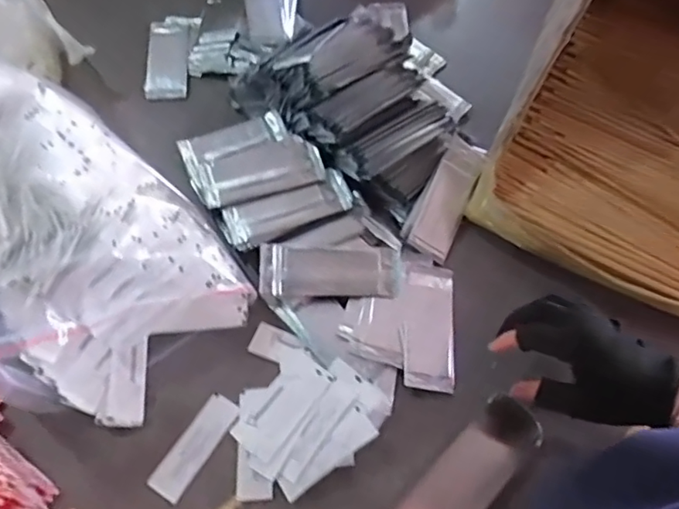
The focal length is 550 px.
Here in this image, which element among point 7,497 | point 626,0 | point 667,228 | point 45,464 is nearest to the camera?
point 7,497

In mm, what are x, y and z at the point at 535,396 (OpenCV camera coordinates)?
(155, 112, 435)

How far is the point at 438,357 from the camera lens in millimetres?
519

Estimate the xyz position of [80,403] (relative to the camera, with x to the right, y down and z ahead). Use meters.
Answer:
(-0.223, 0.128, 0.474)

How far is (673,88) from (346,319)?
1.556 ft

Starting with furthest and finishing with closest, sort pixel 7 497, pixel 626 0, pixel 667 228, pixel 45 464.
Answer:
pixel 626 0 > pixel 667 228 > pixel 45 464 > pixel 7 497

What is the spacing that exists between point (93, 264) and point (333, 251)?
0.22m

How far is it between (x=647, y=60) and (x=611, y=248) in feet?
0.88

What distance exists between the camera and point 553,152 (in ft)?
1.97

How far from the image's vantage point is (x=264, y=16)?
67.5 cm

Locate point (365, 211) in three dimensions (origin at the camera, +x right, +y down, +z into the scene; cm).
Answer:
(2.7, -4.4, 56.6)

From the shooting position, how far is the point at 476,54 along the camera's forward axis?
3.012 ft

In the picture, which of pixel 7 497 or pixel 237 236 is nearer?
pixel 7 497

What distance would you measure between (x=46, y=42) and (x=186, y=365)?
0.40m

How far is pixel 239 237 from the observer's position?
537 mm

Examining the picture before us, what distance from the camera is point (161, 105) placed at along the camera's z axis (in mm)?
645

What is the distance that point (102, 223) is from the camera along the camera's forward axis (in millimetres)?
477

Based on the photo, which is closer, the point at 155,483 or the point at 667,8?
the point at 155,483

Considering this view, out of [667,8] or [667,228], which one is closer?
[667,228]

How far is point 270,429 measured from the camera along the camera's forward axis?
0.48m

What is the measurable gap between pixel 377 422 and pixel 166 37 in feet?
1.73

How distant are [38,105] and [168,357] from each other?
252 mm

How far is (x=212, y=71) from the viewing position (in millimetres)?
655
